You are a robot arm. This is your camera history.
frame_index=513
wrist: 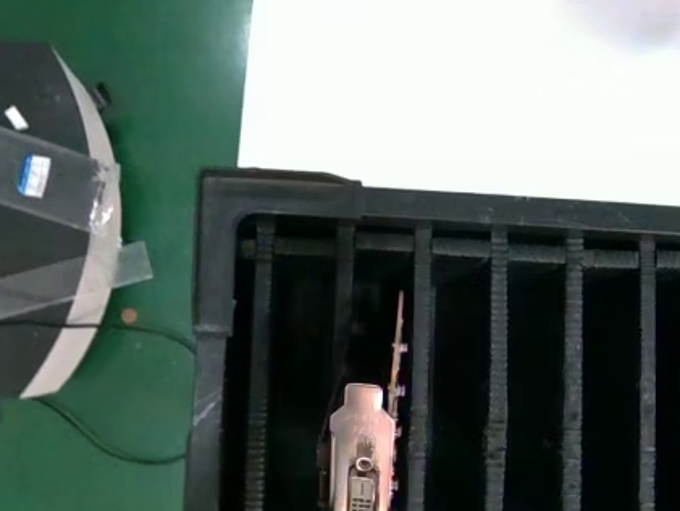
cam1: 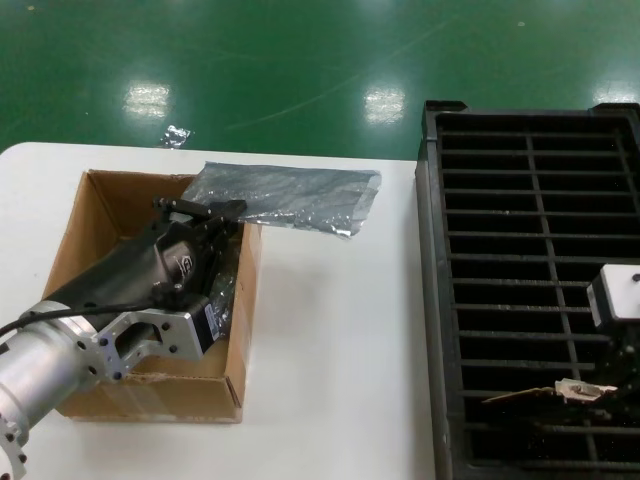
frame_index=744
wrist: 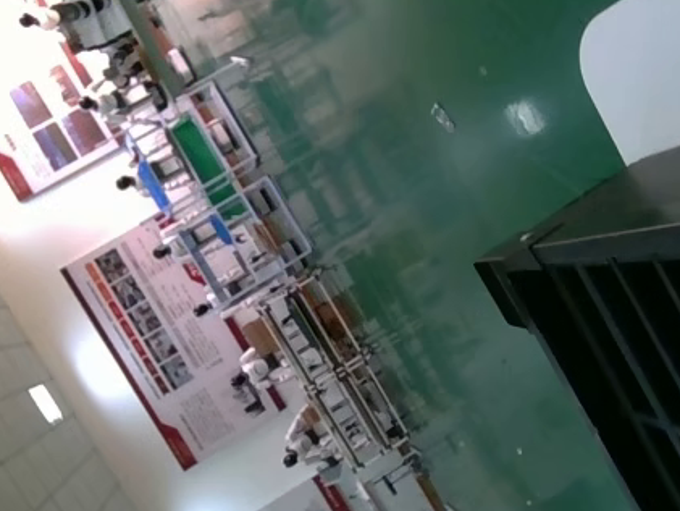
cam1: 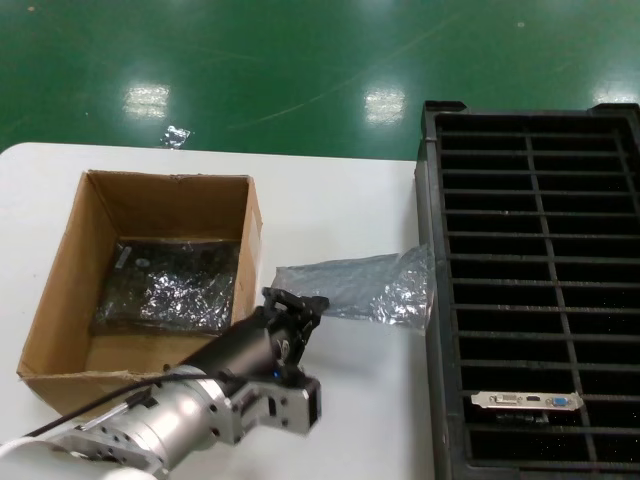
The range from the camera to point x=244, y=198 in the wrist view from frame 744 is 601.6 cm.
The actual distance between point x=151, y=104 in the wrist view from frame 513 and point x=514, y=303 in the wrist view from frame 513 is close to 94.9 cm.
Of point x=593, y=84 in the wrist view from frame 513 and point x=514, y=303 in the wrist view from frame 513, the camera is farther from point x=593, y=84 in the wrist view from frame 513.
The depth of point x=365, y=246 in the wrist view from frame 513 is 32.3 cm.
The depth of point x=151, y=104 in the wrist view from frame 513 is 114.1 cm.
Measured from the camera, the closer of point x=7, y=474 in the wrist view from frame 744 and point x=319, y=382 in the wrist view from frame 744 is point x=7, y=474 in the wrist view from frame 744.
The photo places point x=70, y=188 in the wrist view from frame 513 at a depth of 88.4 cm.
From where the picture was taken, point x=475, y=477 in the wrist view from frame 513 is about 33.5 cm away.
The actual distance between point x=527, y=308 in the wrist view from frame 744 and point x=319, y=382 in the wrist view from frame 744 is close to 611.0 cm.
